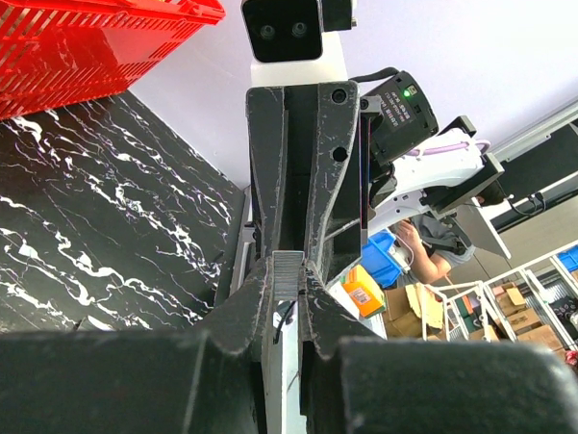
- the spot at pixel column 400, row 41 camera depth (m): 0.70
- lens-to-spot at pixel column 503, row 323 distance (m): 3.80
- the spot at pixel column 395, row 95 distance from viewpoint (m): 0.28
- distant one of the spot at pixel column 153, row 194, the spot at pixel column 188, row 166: spot at pixel column 188, row 166
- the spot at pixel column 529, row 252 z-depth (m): 4.00
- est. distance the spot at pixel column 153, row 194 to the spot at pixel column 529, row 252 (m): 4.42
